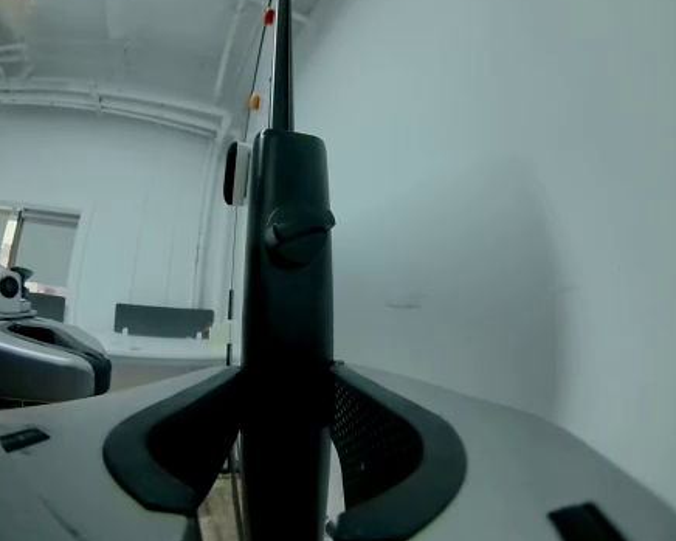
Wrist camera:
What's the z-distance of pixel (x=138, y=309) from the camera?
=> 4.6 feet
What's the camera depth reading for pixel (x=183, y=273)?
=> 5.7 feet
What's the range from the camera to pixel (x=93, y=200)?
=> 4.2 feet
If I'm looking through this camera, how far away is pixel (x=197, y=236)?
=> 6.0 feet
